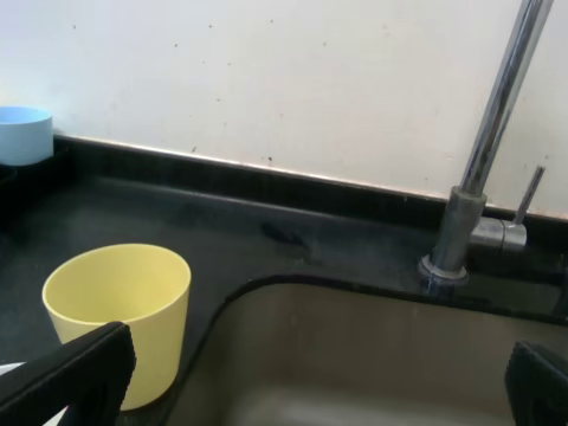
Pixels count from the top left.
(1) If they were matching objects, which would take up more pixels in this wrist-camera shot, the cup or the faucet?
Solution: the cup
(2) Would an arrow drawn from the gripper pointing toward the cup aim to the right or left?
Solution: left
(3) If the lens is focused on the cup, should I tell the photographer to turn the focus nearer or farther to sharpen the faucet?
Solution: farther
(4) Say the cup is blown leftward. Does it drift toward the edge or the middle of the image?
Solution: the edge
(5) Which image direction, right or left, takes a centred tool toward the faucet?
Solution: right
